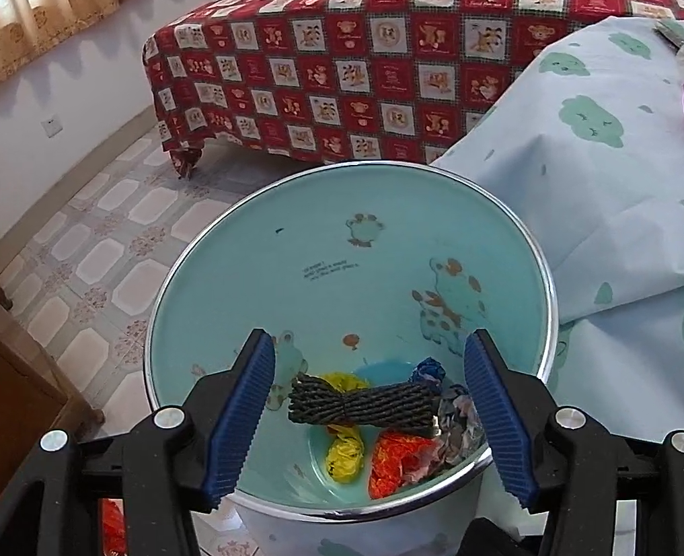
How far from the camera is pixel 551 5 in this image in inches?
19.54

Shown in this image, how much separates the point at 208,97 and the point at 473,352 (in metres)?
1.242

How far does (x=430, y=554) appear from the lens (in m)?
0.315

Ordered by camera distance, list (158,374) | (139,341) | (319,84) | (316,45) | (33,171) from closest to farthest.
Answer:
(158,374)
(316,45)
(319,84)
(139,341)
(33,171)

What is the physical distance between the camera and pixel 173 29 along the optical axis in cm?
97.7

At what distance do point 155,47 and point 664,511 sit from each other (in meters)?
1.427

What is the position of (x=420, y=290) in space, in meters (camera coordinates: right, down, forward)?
(0.064, 0.011, 0.338)

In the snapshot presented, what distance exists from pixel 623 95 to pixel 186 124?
131.1 cm

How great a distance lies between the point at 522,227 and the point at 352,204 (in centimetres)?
13.0

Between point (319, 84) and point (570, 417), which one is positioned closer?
point (570, 417)

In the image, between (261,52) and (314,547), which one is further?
(261,52)

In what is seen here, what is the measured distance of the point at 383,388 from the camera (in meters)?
0.330

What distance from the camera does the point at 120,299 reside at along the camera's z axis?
1.150 metres

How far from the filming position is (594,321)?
0.654 feet

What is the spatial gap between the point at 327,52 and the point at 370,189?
26.20 inches

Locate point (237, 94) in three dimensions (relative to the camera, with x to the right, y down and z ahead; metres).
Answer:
(-0.298, -0.499, 1.045)

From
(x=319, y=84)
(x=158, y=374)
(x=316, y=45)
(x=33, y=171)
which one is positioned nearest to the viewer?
(x=158, y=374)

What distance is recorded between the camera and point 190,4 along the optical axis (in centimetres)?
186.2

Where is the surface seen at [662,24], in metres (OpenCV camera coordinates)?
(0.386, -0.297, 0.317)

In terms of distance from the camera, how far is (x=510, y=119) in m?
0.310

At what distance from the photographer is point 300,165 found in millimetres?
1367

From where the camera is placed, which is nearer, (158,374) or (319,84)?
(158,374)

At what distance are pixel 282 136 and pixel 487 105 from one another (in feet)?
1.922
